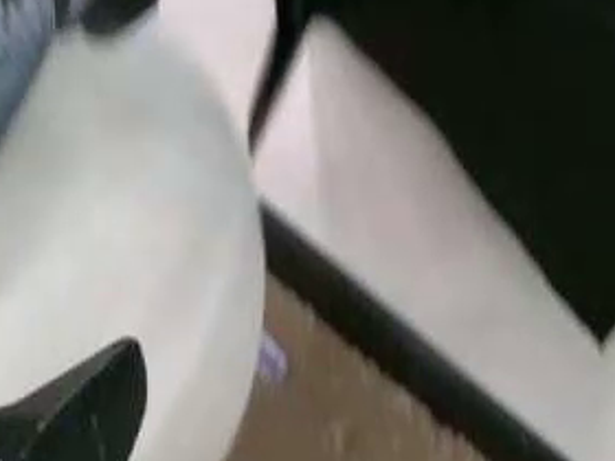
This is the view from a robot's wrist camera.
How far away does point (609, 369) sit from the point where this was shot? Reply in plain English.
Maybe 428 mm.
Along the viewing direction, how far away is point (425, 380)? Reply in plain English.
Somewhere near 546 mm.
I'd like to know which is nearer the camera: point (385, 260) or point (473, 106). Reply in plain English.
The closer one is point (473, 106).
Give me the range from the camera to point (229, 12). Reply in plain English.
The depth is 488 mm.
